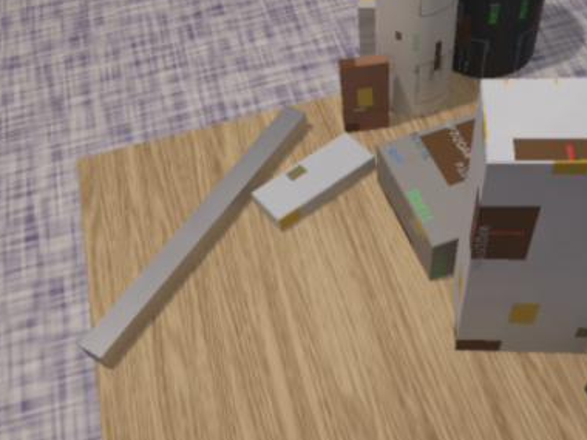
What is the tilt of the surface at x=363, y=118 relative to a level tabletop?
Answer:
about 90 deg
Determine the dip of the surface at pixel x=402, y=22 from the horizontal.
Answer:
about 90 deg
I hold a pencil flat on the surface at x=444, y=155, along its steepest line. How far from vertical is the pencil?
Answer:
about 90 deg
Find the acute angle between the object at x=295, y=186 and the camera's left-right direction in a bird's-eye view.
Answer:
about 37 deg
